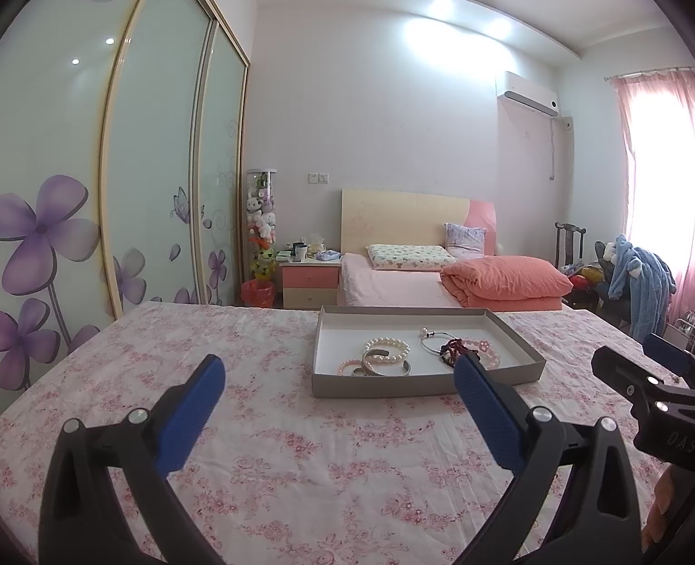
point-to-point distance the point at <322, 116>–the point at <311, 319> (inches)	86
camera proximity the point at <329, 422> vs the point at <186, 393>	point at <186, 393>
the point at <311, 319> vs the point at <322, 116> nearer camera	point at <311, 319>
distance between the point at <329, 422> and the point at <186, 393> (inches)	9
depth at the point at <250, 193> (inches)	81
